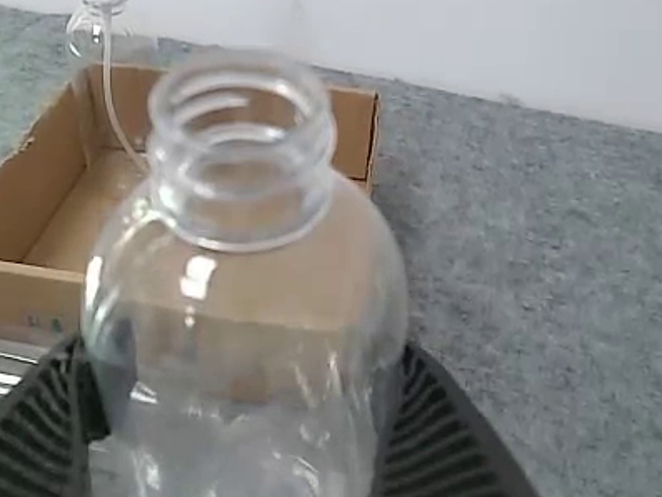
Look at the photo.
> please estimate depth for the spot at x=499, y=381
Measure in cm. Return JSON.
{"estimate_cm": 29.5}
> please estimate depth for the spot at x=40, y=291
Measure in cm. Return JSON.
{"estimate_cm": 27.6}
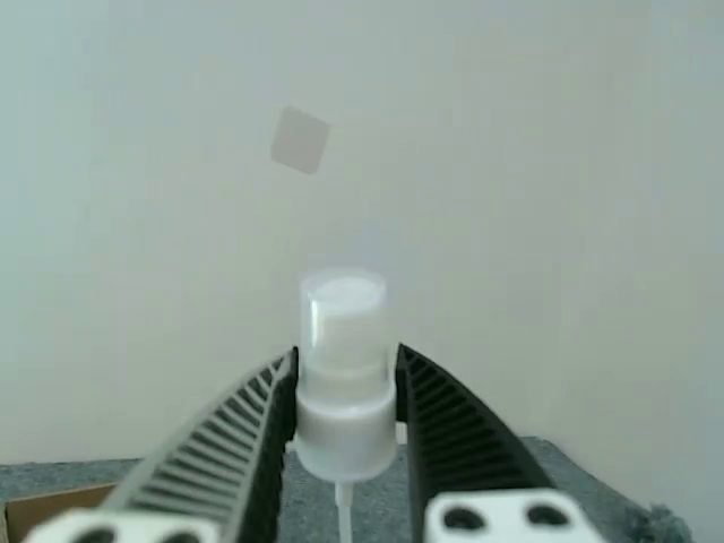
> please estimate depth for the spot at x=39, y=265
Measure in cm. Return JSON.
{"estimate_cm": 47.0}
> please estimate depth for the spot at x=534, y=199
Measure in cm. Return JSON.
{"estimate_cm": 67.7}
